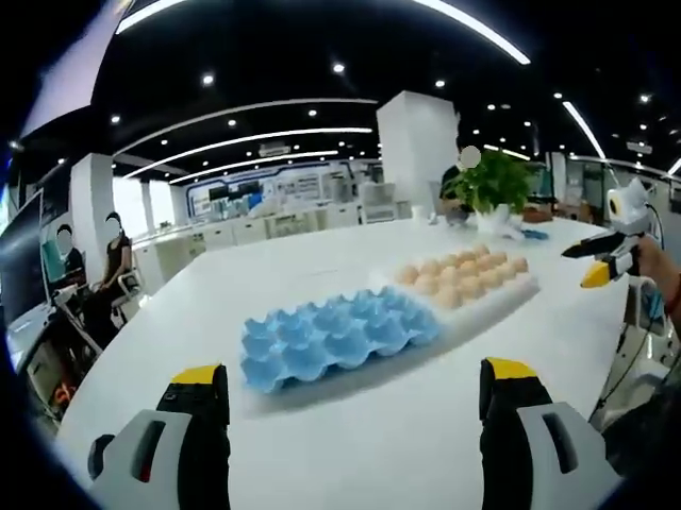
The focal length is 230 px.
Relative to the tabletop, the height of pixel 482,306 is 0.026 m.
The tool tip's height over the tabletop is 0.106 m.
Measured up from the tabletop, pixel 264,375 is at 0.020 m.
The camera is 0.190 m above the tabletop.
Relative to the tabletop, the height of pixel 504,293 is 0.026 m.
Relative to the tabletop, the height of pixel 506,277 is 0.036 m.
